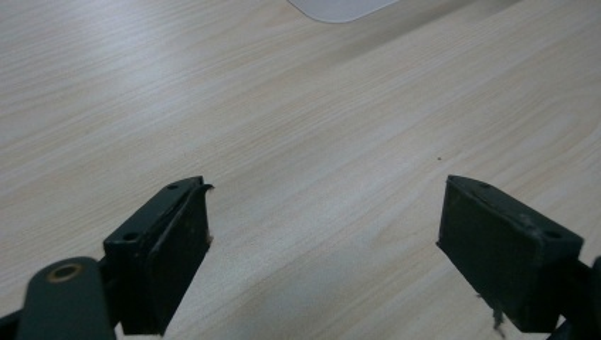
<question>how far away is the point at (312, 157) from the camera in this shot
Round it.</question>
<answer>17 cm.</answer>
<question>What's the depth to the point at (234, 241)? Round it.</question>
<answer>14 cm.</answer>
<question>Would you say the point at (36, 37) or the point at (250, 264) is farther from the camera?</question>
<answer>The point at (36, 37).</answer>
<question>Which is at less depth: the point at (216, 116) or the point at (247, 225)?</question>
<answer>The point at (247, 225).</answer>
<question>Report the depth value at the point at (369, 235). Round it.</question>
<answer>15 cm.</answer>
